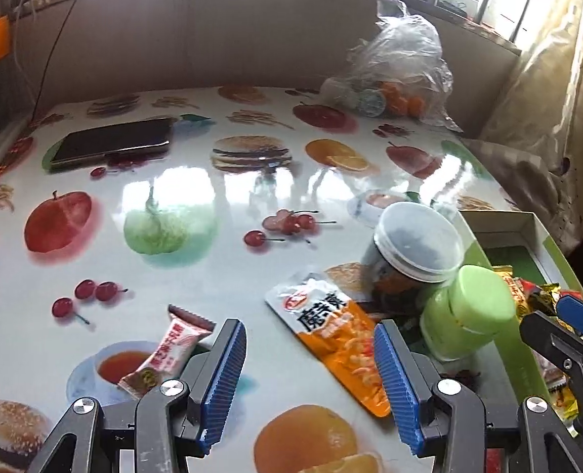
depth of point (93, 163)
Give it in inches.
12.1 inches.
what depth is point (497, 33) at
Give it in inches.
21.7 inches.
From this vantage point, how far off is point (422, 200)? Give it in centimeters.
33.9 centimeters.
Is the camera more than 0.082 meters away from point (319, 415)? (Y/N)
Y.
